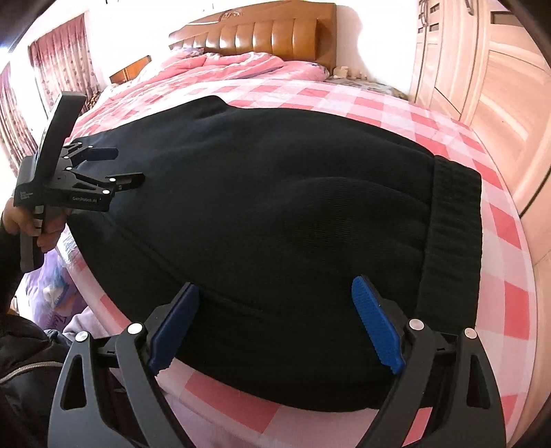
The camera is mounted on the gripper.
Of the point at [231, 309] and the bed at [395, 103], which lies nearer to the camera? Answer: point at [231, 309]
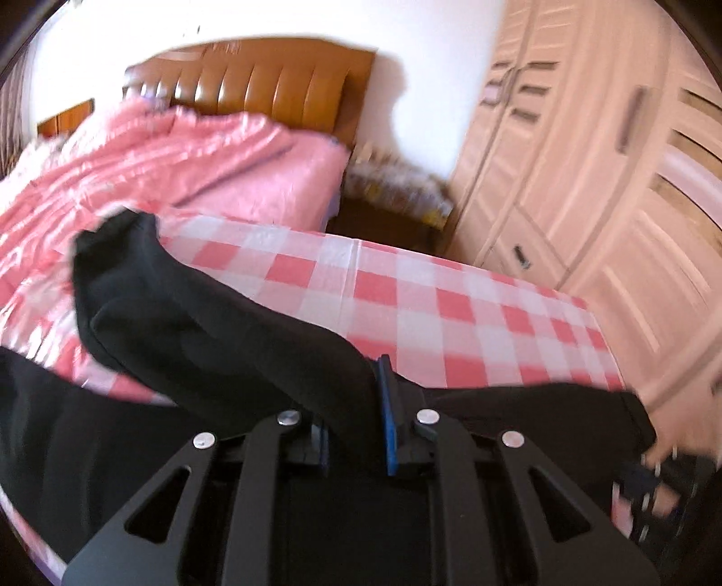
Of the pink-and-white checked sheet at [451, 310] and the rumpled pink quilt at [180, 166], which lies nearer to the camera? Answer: pink-and-white checked sheet
